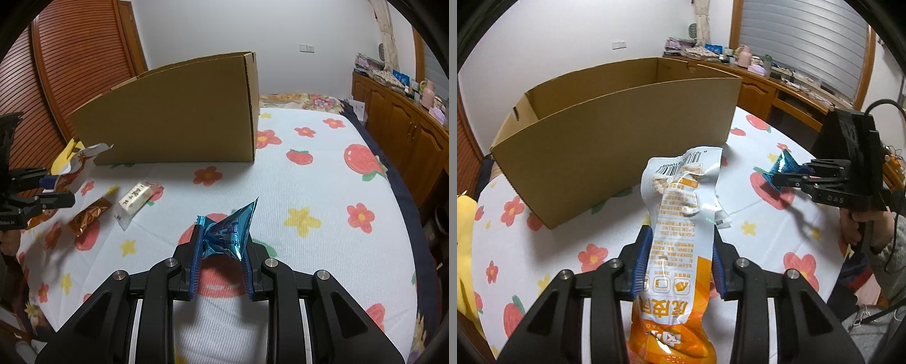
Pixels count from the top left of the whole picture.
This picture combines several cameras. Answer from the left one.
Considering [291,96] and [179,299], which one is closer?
[179,299]

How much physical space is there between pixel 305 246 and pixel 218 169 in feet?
0.420

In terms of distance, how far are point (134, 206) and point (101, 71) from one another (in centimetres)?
108.7

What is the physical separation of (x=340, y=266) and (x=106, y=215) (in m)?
0.248

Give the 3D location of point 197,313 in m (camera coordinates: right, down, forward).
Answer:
(-0.016, 0.090, 0.096)

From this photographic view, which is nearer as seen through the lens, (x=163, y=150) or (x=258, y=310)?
(x=258, y=310)

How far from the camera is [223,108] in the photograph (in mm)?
159

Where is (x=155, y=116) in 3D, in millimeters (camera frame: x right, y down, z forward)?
(-74, -79, 178)

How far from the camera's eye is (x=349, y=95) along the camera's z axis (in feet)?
4.756

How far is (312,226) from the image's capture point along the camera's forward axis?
0.129 meters

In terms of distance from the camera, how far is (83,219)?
0.521ft

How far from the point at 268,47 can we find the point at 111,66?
1.551 meters

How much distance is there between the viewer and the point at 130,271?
123mm

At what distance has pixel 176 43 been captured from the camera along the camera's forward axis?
1459mm

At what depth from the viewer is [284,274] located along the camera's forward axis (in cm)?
6.9

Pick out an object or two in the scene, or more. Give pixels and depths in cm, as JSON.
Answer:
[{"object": "flowered sheet", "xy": [309, 182], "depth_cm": 16.5}, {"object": "brown foil packet", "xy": [90, 215], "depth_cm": 16.6}, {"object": "small blue foil packet", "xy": [229, 231], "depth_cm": 9.1}]

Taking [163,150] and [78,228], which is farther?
[163,150]

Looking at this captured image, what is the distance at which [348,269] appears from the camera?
94 millimetres
